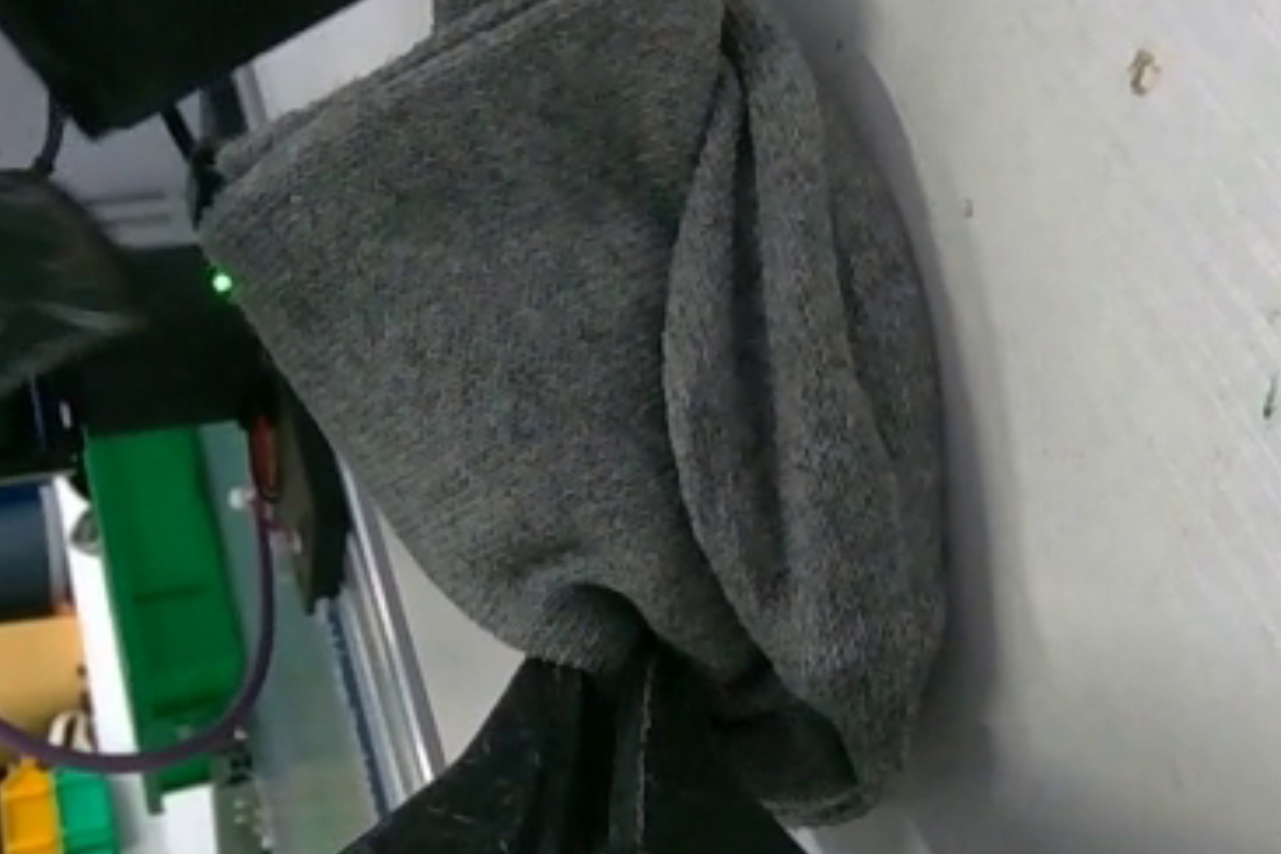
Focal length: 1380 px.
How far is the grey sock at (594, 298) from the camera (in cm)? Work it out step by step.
Physical span ~ 7.9 cm
Opposite edges: (434, 31), (884, 782)
Span in the image = sqrt((884 - 434)**2 + (782 - 31)**2) = 876 px
Distance = focal length * physical span / span in the image = 1380 * 7.9 / 876 = 12.4 cm
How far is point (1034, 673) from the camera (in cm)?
11.6
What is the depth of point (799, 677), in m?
0.120
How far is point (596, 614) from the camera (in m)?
0.132
